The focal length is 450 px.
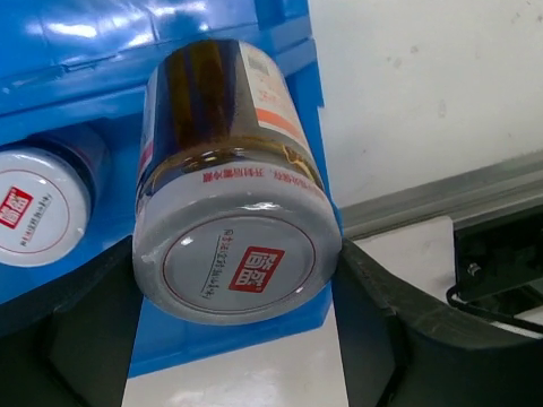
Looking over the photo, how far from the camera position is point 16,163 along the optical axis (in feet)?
0.660

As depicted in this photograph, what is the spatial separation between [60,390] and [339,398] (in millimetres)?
384

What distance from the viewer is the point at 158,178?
127mm

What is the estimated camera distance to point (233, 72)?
0.515ft

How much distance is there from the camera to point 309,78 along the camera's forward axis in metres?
0.255

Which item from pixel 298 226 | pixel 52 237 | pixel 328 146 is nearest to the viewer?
pixel 298 226

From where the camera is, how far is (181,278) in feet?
0.409

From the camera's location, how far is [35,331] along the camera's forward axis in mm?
74

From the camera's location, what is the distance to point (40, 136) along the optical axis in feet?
0.725

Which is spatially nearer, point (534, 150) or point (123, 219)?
point (123, 219)

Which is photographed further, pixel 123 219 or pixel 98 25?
pixel 123 219

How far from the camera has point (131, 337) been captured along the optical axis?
0.425 feet

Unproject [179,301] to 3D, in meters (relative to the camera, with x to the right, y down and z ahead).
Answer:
(-0.027, 0.029, 0.131)

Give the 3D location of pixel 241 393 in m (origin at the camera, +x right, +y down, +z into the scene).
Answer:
(-0.027, 0.170, 0.397)

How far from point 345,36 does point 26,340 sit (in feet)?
0.950

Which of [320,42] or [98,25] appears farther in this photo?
[320,42]

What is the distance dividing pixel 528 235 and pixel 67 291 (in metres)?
0.399

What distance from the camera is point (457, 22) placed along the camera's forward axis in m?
0.320

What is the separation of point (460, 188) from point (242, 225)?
303mm

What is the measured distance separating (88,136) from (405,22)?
0.228m

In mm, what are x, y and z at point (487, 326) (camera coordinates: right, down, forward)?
(37, 21, 78)

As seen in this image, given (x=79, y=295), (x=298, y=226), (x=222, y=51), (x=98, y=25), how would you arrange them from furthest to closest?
(x=98, y=25) > (x=222, y=51) > (x=298, y=226) > (x=79, y=295)

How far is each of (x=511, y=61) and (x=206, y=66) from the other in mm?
278
